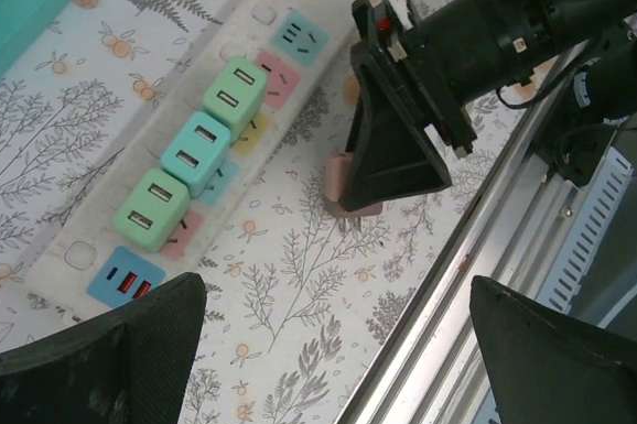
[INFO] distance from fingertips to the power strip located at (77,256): 18.8 cm
